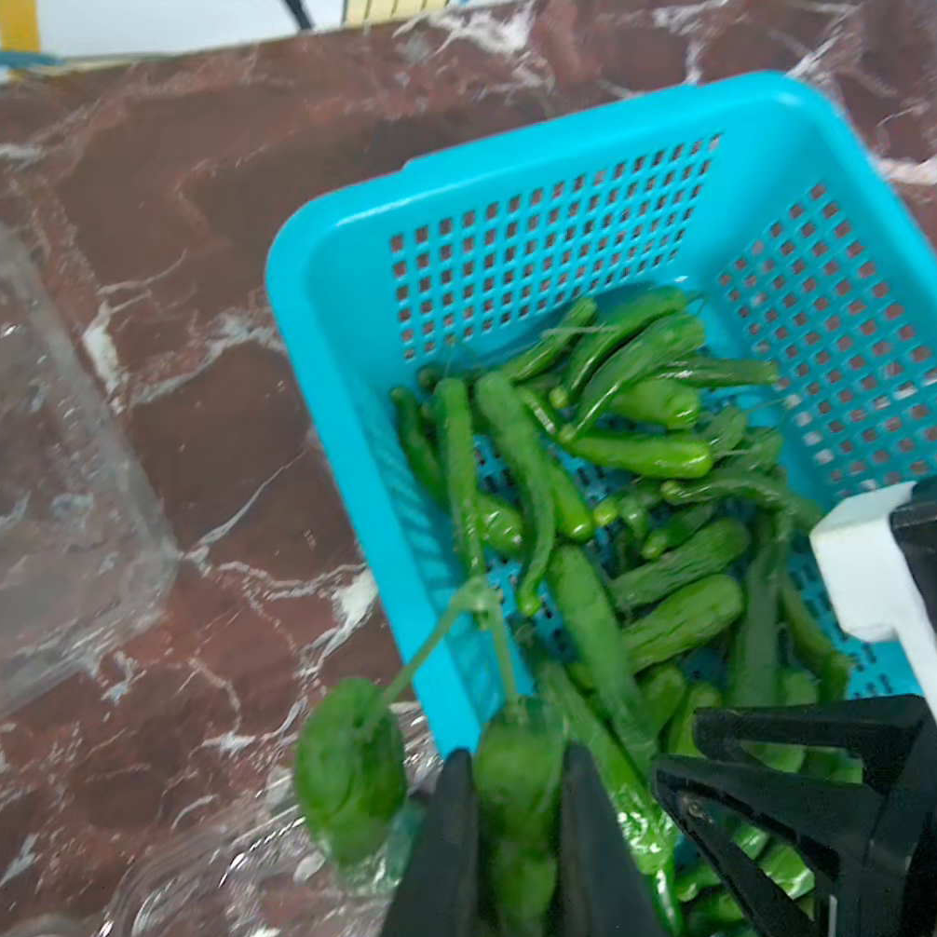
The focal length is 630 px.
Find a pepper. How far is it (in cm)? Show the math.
Position in the image: (495, 396)
Edges: (499, 372), (542, 579)
Apparent size = √((542 − 499)² + (579 − 372)²) = 211 px
True size ≈ 9.1 cm
Distance = focal length × true size ÷ apparent size = 630 × 9.1 ÷ 211 = 27.2 cm
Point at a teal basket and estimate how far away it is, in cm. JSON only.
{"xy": [719, 190], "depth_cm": 32.6}
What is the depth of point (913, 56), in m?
0.48
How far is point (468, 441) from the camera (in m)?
0.29
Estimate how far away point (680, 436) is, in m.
0.30
